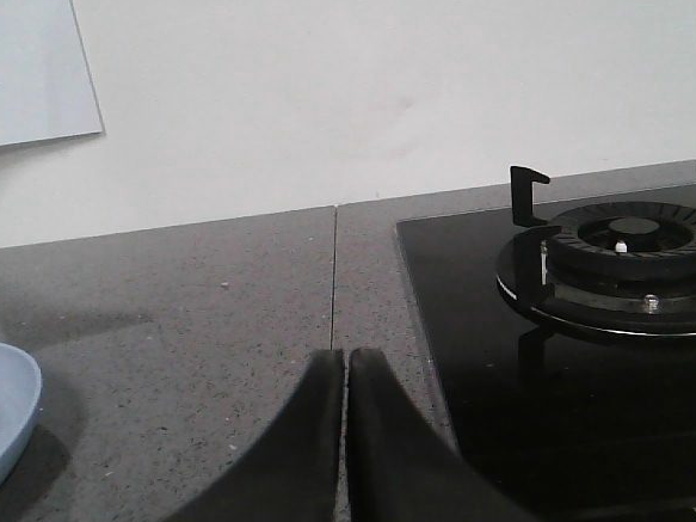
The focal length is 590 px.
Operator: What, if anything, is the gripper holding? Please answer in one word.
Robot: Nothing
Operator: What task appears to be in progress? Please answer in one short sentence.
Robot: No specific task is evident, although the gripper appears to be positioned over a kitchen counter.
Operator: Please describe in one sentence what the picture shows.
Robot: The picture shows a speckled countertop with a black stove on the right, part of a pale rounded object at the left edge, and a white wall behind.
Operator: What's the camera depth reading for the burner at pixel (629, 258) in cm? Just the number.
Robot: 35.3
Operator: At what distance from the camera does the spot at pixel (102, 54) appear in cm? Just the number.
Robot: 60.2
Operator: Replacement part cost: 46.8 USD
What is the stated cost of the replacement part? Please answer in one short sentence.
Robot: The stated cost of the replacement part is 46.8 USD.
